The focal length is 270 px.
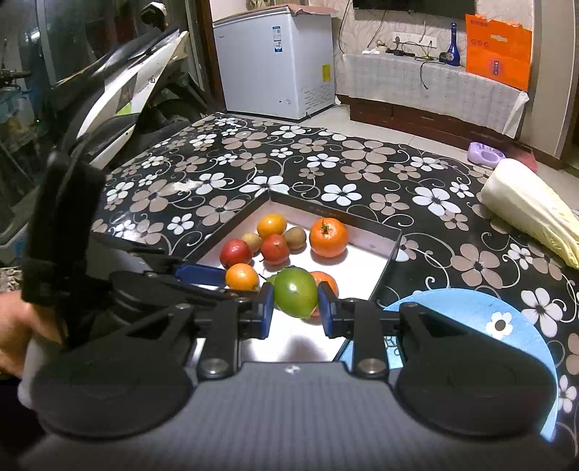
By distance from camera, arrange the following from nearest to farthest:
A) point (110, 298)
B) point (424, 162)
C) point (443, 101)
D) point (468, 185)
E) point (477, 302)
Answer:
1. point (110, 298)
2. point (477, 302)
3. point (468, 185)
4. point (424, 162)
5. point (443, 101)

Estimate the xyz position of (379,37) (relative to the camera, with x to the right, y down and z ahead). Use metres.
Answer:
(0.670, -1.453, 1.661)

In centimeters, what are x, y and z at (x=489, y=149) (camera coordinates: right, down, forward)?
(116.8, -43.8, 125.6)

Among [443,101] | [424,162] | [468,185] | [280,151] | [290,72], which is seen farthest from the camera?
[290,72]

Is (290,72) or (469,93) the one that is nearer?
(469,93)

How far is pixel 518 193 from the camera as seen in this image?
0.261 metres

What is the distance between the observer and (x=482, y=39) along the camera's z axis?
954 millimetres

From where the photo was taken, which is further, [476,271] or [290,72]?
[290,72]

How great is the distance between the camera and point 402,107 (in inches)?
61.27

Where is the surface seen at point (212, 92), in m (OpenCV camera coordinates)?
(-0.743, -1.187, 2.171)

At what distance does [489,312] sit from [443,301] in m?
0.051

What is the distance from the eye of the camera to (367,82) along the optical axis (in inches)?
62.80

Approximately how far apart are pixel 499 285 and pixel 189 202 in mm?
455

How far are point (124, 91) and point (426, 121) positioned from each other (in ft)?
5.573

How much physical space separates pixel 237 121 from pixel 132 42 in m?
0.784

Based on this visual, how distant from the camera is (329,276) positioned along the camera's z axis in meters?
0.235

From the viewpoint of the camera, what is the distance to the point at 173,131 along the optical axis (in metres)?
1.199

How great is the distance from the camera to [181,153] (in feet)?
1.860

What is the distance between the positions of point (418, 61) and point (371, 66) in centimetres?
33.0

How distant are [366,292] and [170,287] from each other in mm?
185

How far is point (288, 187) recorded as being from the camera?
0.418m

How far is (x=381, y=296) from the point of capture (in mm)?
253

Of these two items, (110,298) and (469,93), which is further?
(469,93)
